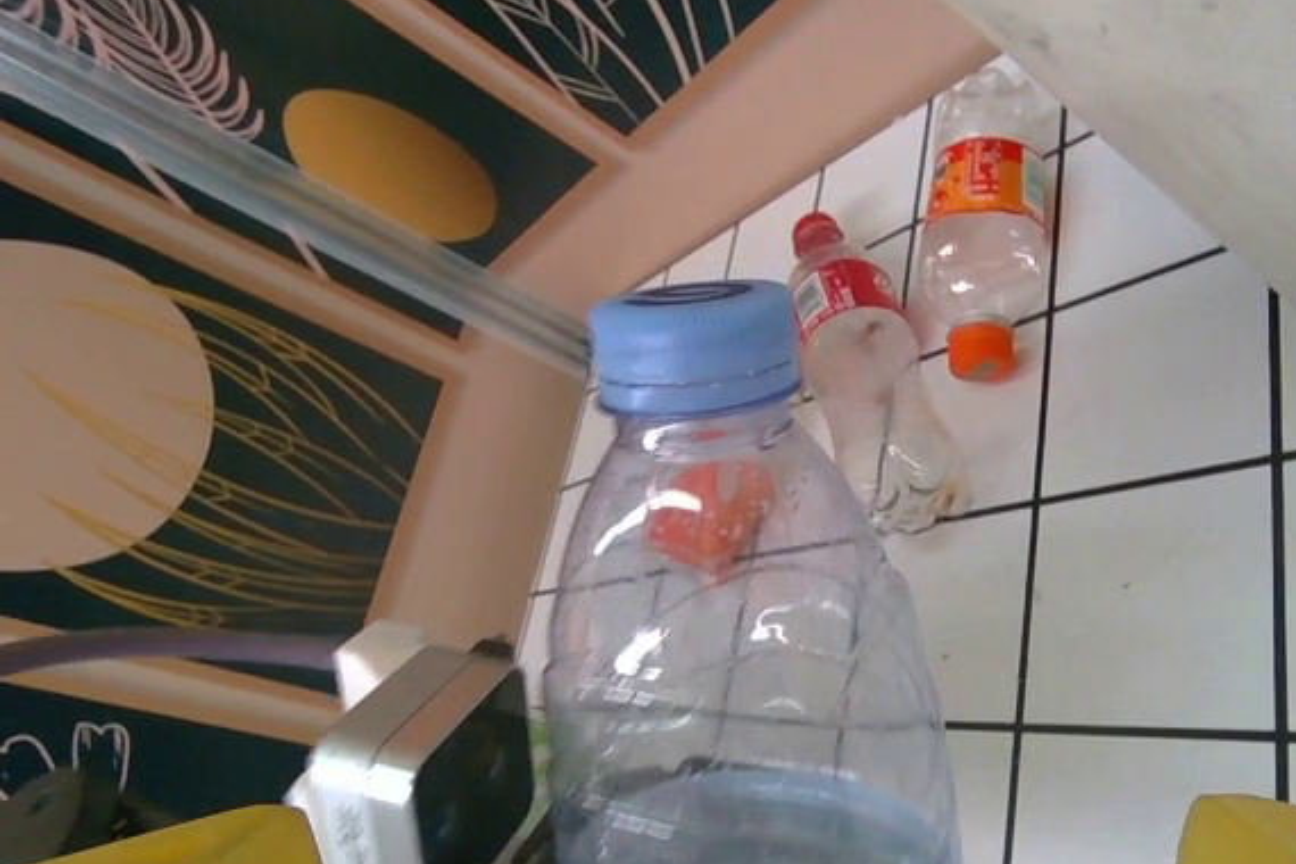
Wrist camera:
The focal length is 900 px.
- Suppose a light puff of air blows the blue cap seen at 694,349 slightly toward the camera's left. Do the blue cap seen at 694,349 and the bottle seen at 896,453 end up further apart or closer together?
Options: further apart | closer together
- further apart
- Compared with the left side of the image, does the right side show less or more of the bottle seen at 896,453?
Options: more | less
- more
